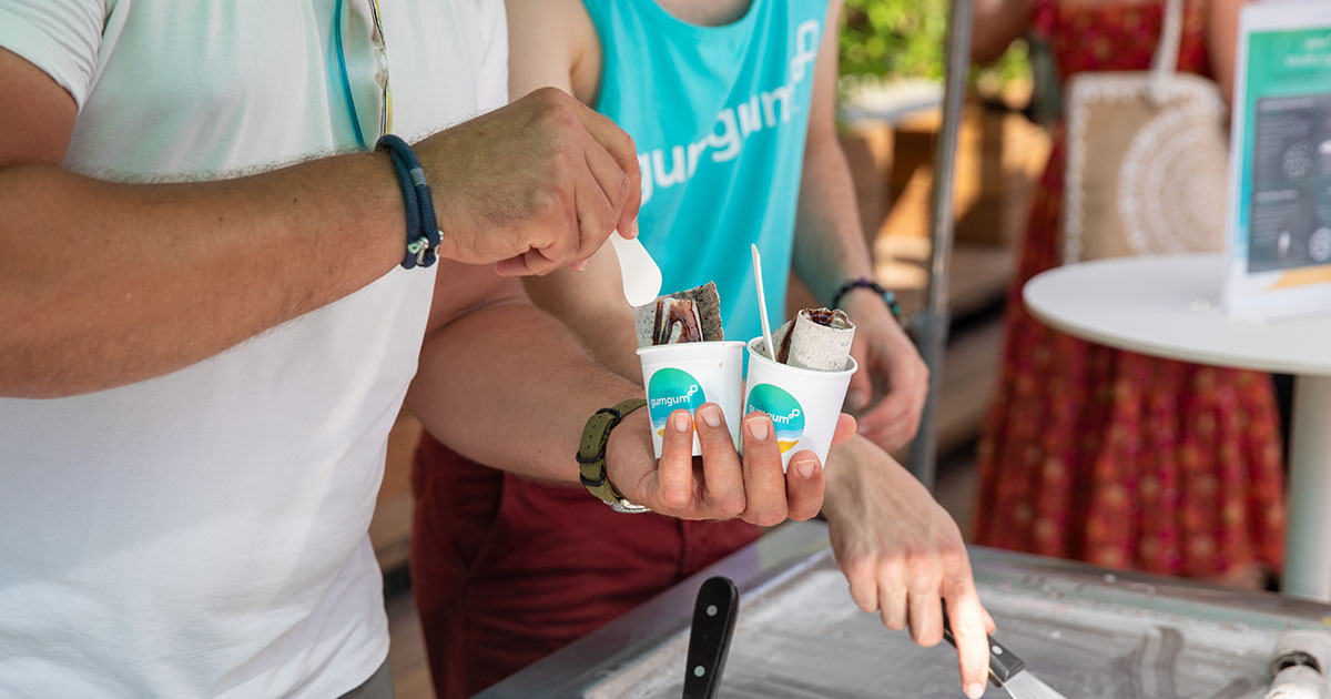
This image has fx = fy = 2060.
The z-distance from the camera to the white plastic spoon seen at <761, 302> is 42.3 inches.
From where the picture was taken, the beaded bracelet seen at <414, 202> is about 40.6 inches away.
The camera is separated from the paper cup seen at <796, 401> by 42.5 inches.
Comparing the spot at pixel <649, 54> and the spot at pixel <200, 104>, the smaller distance from the camera belongs to the spot at pixel <200, 104>.
The estimated depth of the chocolate gelato roll seen at <680, 318> from the camera is 44.0 inches.
Taking depth into account, the beaded bracelet seen at <414, 202> and the white plastic spoon seen at <761, 302> are 7.4 inches apart.
The estimated depth of the spot at pixel <11, 307> from the camera is 37.2 inches.
The distance from the camera to the spot at pixel <0, 69> is 37.5 inches.
